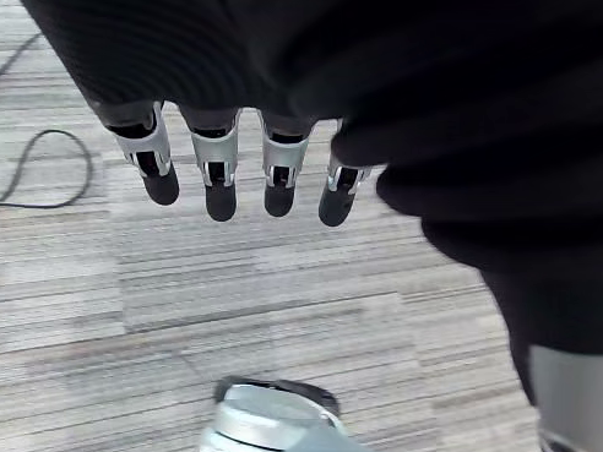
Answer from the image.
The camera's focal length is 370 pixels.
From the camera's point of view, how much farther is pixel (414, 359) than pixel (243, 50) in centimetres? 53.7cm
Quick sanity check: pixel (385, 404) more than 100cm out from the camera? Nope
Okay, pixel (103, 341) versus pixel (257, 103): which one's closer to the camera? Pixel (257, 103)
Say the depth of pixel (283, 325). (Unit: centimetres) 58.4cm
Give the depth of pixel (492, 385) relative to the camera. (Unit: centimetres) 61.9cm
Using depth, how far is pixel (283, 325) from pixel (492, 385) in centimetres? 37.2cm
